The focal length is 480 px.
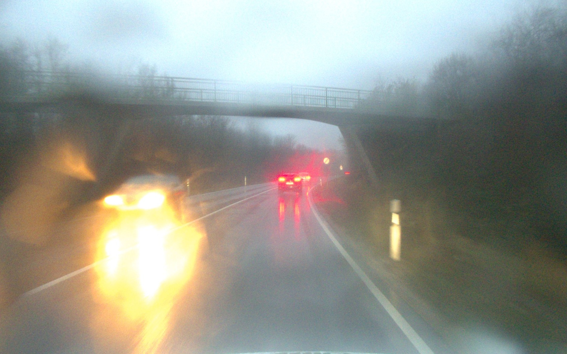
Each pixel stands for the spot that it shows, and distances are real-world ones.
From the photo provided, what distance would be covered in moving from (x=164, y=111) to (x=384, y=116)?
14924mm

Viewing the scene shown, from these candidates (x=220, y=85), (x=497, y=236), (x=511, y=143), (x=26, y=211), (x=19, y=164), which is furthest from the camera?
(x=220, y=85)

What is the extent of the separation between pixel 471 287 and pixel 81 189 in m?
24.0

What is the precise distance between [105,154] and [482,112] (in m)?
19.8

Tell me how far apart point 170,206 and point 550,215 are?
37.1 feet

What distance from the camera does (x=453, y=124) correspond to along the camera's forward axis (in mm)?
19237

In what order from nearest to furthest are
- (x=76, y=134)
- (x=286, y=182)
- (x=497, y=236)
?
(x=497, y=236) < (x=286, y=182) < (x=76, y=134)

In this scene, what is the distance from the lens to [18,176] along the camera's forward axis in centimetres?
2103

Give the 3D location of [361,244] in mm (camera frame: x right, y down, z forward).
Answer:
(1776, 1465, 10917)

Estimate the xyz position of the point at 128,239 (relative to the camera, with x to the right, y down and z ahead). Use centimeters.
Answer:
(-508, 195, 1591)

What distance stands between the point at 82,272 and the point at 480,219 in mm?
11466

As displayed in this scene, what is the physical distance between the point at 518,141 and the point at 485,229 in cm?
258

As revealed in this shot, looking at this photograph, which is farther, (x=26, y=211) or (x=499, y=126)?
(x=26, y=211)

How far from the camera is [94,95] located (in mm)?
25583

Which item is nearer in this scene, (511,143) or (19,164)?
(511,143)

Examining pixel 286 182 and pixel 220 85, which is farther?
pixel 286 182

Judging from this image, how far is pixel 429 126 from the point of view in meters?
38.2

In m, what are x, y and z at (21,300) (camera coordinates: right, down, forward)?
(-3.13, 1.40, 5.79)

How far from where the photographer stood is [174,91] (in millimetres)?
27341

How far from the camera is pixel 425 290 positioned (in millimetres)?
6751

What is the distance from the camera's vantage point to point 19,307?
5.69m

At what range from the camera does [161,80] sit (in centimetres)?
2703

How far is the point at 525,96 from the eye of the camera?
1198cm
